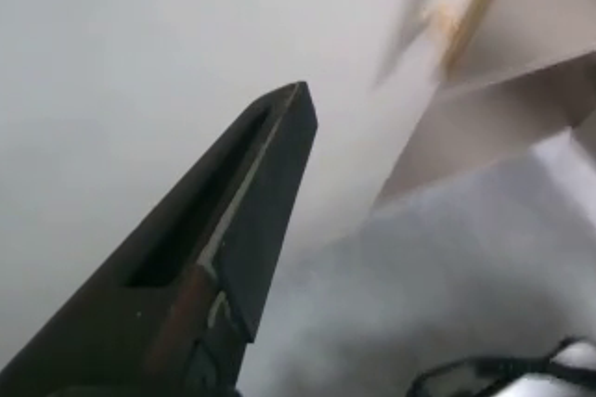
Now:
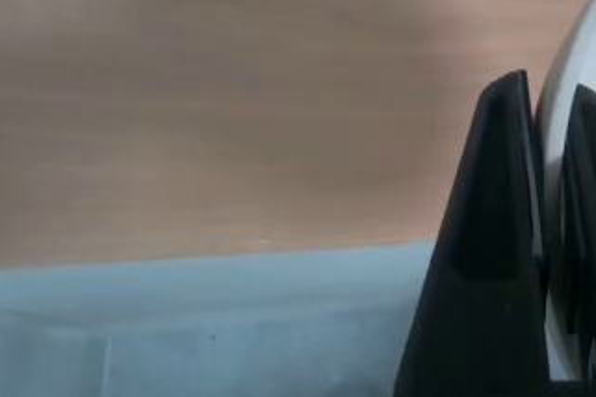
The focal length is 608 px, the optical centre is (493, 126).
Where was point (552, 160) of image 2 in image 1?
moved
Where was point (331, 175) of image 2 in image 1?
out of view
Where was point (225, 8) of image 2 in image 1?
out of view
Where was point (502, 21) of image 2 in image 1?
out of view
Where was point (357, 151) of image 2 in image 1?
out of view
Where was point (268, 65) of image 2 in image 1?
out of view
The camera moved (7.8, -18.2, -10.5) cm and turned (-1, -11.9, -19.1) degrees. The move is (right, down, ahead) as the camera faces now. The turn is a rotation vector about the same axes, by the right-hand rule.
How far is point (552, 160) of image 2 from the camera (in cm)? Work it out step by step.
Same point in image 1: it moved, so can't triangulate
Depth by eye ≈ 10.1 cm
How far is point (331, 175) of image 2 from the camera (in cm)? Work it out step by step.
Same point in image 1: out of view, so can't triangulate
Depth by eye ≈ 23.5 cm
